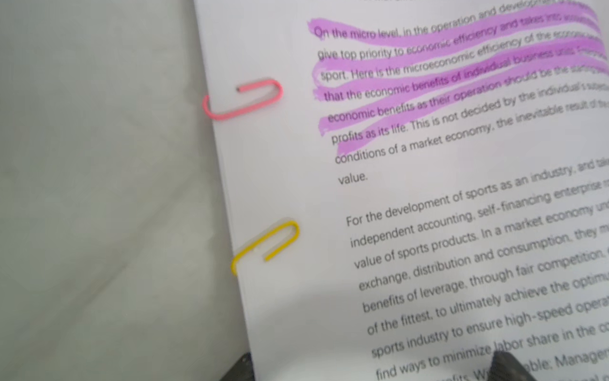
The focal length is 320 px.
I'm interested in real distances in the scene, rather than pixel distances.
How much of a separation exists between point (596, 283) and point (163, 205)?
0.13 m

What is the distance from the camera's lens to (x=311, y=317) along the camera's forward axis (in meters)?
0.10

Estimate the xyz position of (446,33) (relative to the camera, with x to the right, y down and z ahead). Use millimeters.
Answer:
(50, -52, 106)

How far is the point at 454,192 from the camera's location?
0.10m

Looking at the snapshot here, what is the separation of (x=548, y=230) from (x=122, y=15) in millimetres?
132

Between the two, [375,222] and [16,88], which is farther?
[375,222]

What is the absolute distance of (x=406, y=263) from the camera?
0.325ft

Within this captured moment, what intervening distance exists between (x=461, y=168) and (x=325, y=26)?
0.202 ft

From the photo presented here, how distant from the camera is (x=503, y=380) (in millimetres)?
76

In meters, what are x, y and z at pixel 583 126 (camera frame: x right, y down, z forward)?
(0.093, -0.020, 0.092)

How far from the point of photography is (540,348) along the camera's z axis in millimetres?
91

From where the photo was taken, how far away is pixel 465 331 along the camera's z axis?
0.312 feet

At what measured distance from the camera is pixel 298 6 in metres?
0.10

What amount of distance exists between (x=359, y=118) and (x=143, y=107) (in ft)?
0.19

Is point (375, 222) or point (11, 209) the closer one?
point (11, 209)

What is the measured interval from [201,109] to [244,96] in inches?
0.47

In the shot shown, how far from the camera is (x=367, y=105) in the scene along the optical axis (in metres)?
0.10

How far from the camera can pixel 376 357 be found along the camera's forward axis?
98 millimetres

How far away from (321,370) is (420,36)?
107 millimetres

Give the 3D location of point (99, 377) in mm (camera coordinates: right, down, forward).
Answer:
(-47, 41, 87)
